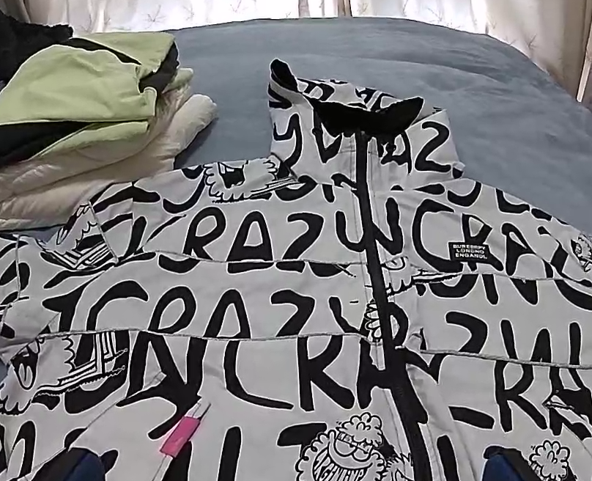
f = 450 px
What's the depth to the blue bed at (x=546, y=121)? -> 0.747 m.
What's the depth to point (x=426, y=355)? -> 0.345 m.
What's the depth to the jacket at (x=291, y=357)? -> 0.347 m.
What's the depth to point (x=511, y=381)? -> 0.320 m.
What's the depth to point (x=132, y=206)? -> 0.504 m.
What's the depth to point (x=309, y=105)? -> 0.644 m.
Tell me if point (x=160, y=226) is farther away than point (x=357, y=103). -> No.
